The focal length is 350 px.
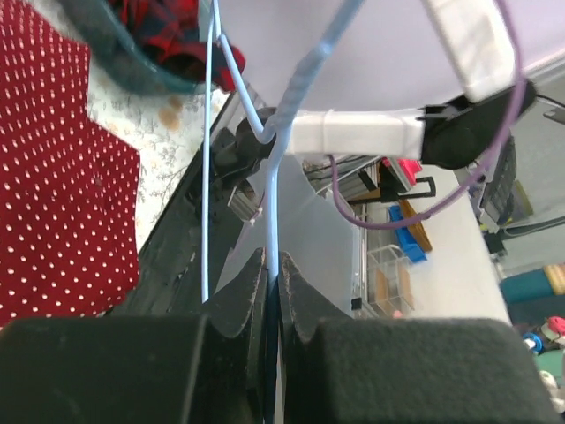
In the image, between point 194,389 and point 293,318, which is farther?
point 293,318

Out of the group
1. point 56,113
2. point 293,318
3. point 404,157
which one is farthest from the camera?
point 404,157

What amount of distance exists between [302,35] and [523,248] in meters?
2.40

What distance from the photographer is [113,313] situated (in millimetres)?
365

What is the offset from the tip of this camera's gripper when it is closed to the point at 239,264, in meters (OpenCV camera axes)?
(-0.056, 0.061, 0.406)

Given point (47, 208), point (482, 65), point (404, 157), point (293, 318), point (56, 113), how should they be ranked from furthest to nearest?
1. point (404, 157)
2. point (482, 65)
3. point (56, 113)
4. point (47, 208)
5. point (293, 318)

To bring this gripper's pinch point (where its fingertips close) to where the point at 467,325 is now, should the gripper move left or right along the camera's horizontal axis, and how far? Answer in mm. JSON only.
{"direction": "right", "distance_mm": 20}

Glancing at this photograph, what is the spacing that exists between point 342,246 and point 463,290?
183.8 centimetres

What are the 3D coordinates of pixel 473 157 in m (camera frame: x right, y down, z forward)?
(0.238, -0.069, 0.413)

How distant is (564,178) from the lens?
221.4 cm

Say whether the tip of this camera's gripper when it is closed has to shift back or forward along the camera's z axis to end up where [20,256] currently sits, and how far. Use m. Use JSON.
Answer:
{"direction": "forward", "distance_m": 0.127}

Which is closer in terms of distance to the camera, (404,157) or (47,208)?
(47,208)

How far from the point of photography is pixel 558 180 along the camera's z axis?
2236 mm

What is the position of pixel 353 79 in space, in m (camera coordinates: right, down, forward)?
(0.164, -0.286, 0.725)

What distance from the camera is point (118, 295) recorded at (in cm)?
34.5

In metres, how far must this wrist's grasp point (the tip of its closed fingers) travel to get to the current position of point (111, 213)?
0.31

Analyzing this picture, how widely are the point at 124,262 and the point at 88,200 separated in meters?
0.08

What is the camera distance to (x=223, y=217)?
561 millimetres

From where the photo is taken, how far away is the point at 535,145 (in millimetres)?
2332

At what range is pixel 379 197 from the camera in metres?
1.90

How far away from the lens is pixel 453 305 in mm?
2278

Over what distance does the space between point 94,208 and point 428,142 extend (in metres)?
0.39

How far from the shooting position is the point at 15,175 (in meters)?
0.28

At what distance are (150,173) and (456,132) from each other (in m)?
0.39

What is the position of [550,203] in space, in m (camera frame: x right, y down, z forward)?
(1.816, -0.077, 2.259)

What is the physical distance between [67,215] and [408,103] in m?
0.68

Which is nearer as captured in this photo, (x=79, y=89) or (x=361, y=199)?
(x=79, y=89)
